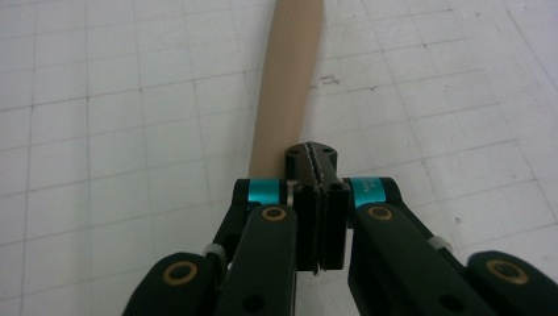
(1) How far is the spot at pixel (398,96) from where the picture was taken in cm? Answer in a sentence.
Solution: The range from the camera to the spot at pixel (398,96) is 13.6 cm.
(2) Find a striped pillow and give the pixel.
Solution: This image doesn't seem to have a striped pillow in it.
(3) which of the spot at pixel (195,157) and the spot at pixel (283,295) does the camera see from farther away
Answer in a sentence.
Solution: Of the pair the spot at pixel (195,157) and the spot at pixel (283,295), the one farther out is the spot at pixel (195,157).
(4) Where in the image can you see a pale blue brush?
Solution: No pale blue brush in view, so I can't say.
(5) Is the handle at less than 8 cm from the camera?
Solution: nope
